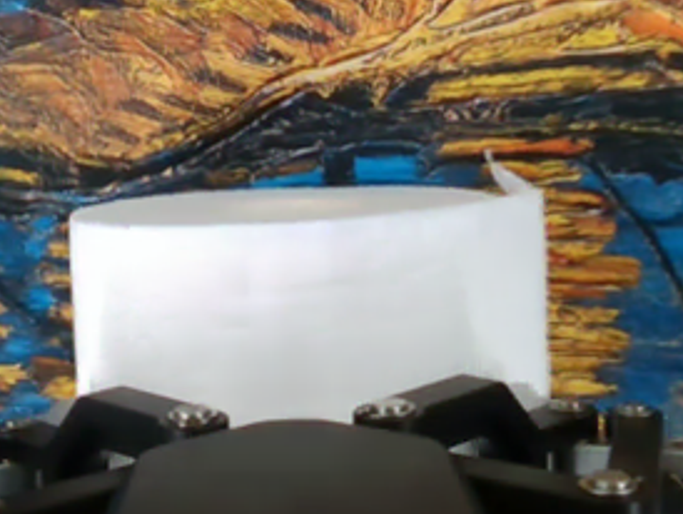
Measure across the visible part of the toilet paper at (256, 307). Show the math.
True span ≈ 11.2 cm
Opposite edges: (75, 324), (544, 281)
Span in pixels = √((544 - 75)² + (324 - 281)²) = 471 px
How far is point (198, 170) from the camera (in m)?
0.35
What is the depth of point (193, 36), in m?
0.34
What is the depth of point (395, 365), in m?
0.23
